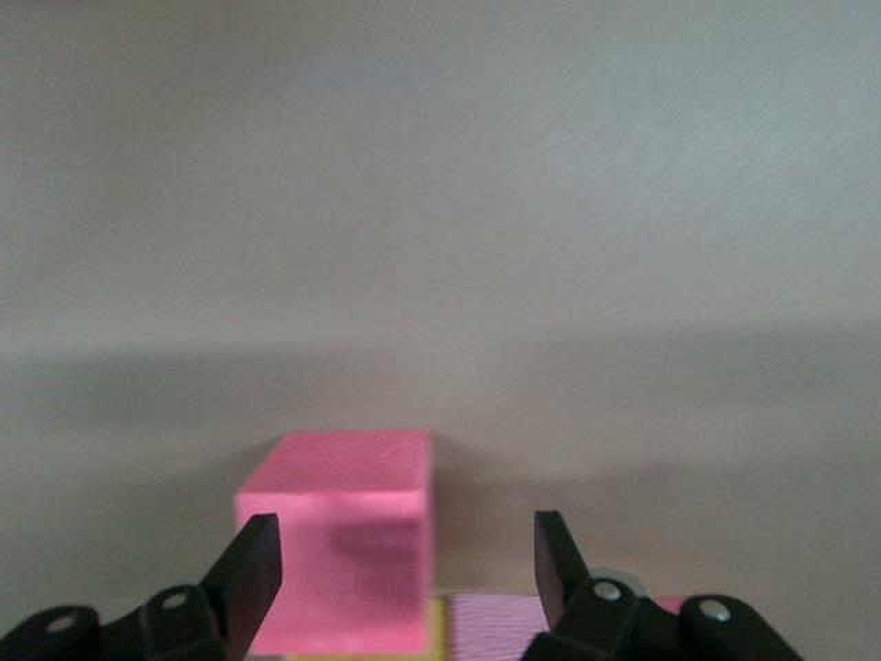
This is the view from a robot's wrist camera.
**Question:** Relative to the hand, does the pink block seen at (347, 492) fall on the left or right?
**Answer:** left

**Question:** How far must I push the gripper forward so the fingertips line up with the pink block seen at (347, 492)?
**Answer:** approximately 15mm

